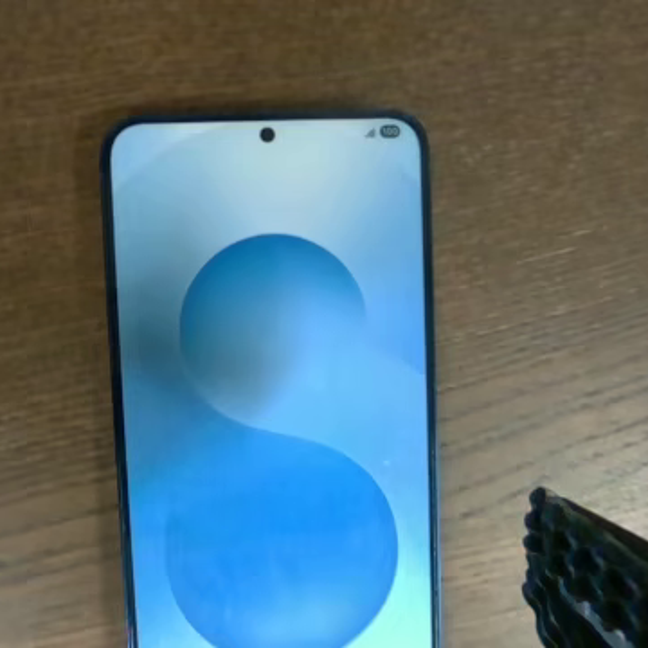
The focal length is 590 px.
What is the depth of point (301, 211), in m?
0.13
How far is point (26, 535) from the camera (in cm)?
14.0
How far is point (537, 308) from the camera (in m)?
0.15
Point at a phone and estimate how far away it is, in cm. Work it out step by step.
Location: (270, 305)
Edge pixels: (114, 387), (432, 378)
Apparent span = √((432 − 114)² + (387 − 378)²) = 318 px
True span ≈ 7.4 cm
Distance from the camera = focal length × true span ÷ apparent span = 590 × 7.4 ÷ 318 = 13.7 cm
